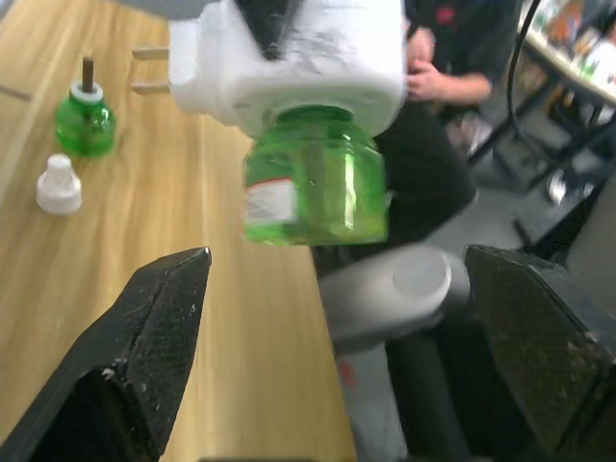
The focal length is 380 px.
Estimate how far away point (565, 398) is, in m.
0.065
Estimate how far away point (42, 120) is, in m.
0.317
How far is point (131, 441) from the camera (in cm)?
6.2
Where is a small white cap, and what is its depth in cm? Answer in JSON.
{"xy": [60, 185], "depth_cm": 26.3}
